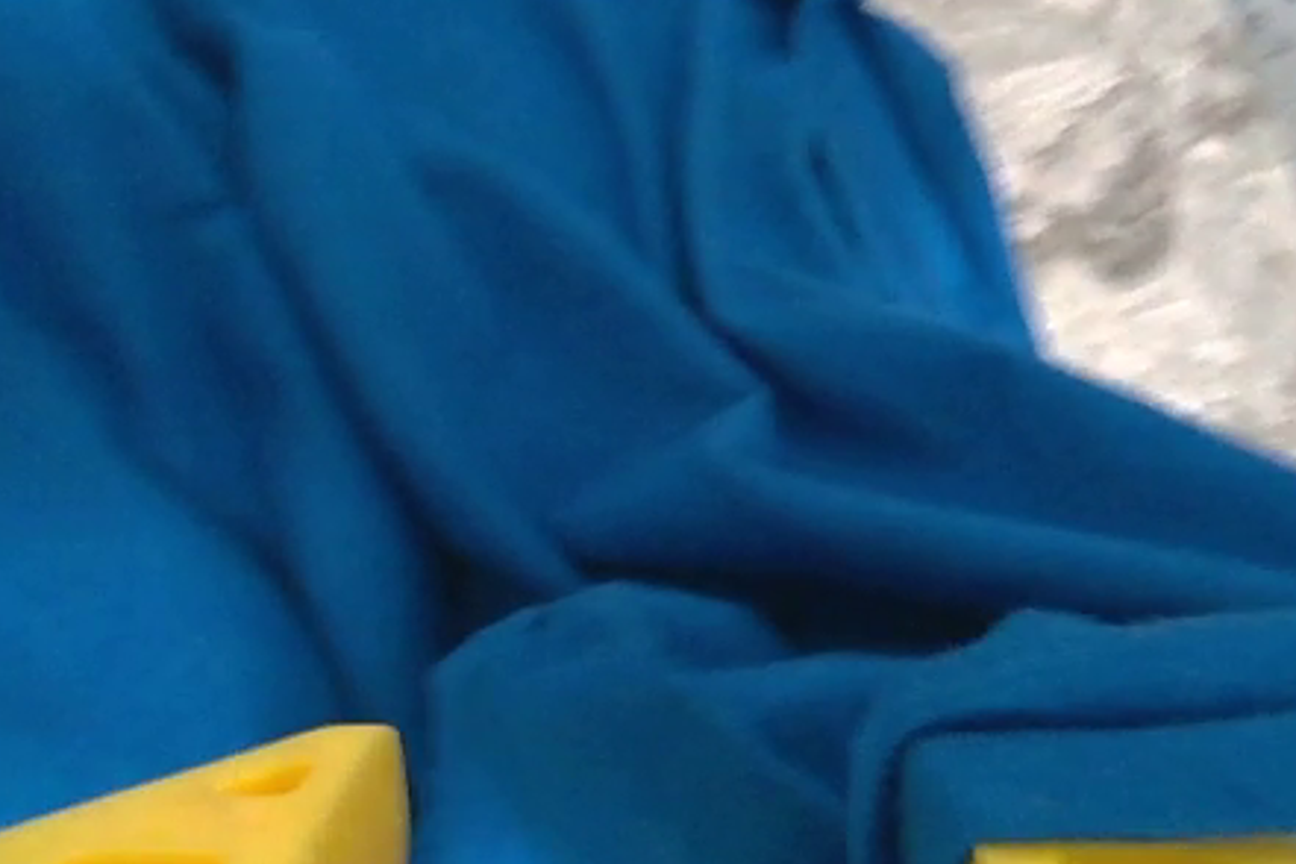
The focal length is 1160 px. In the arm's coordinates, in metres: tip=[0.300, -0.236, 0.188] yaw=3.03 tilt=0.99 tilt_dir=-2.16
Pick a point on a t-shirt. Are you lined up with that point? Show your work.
T-shirt: at (553, 298)
Where the gripper would land, going straight down: (183, 808)
Error right in the image ≈ 0.067 m
Error up in the image ≈ 0.112 m
Image right, in the arm's axes = (cos(yaw), sin(yaw)) = (cos(3.03), sin(3.03)) = (-0.994, 0.111)
Image up, in the arm's axes = (-sin(yaw), cos(yaw)) = (-0.111, -0.994)
Move = error right × image right + error up × image up = 0.067 × (-0.994, 0.111) + 0.112 × (-0.111, -0.994) = (-0.079, -0.104) m
New position = tip + move = (0.300, -0.236) + (-0.079, -0.104) = (0.221, -0.340) m
Length of the move = √((-0.079)² + (-0.104)²) = 0.131 m
Lined up (within 0.02 m)? 0.131 ≥ 0.02, so no
